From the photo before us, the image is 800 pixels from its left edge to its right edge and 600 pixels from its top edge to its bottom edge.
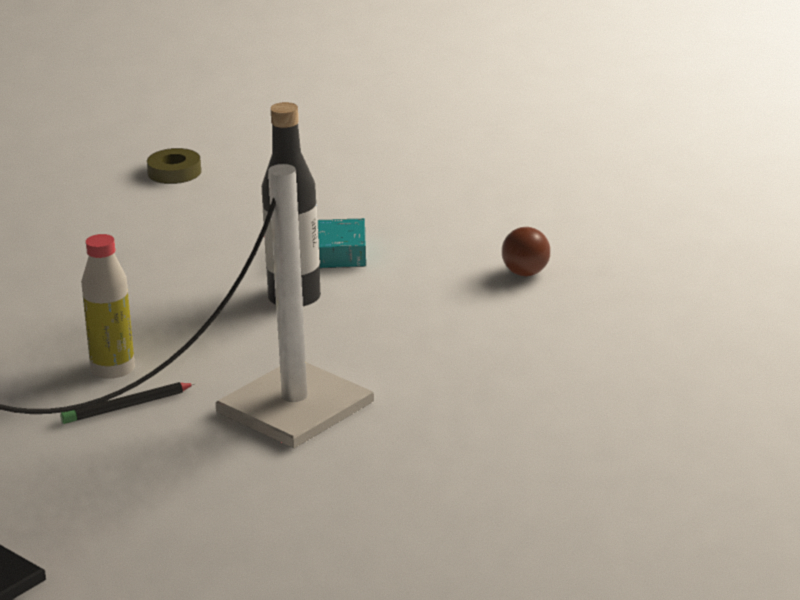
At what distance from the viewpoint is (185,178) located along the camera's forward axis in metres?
2.786

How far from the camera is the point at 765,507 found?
2112mm

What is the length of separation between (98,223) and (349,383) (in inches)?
20.73

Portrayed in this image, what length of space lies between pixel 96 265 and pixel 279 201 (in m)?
0.248

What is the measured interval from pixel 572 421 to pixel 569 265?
345 millimetres

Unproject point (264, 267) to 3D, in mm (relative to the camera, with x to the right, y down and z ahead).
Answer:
(-158, -38, 2577)

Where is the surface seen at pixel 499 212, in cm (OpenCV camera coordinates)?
(12.1, -10.6, 268.9)

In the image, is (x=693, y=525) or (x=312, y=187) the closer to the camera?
(x=693, y=525)

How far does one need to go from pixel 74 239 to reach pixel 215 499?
609mm

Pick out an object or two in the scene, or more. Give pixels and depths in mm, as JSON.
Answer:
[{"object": "marker", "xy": [125, 402], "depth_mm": 2298}, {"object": "ball", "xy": [526, 251], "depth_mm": 2506}]

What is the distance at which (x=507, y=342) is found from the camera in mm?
2406

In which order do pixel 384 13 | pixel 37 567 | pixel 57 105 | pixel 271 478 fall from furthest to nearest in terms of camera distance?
pixel 384 13
pixel 57 105
pixel 271 478
pixel 37 567

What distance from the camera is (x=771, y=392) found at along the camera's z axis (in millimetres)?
2299

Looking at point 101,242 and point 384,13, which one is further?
point 384,13

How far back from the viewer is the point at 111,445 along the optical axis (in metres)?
2.241

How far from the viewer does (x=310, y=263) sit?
2472 millimetres

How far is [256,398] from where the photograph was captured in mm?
2286

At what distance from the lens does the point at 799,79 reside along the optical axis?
3.029 m
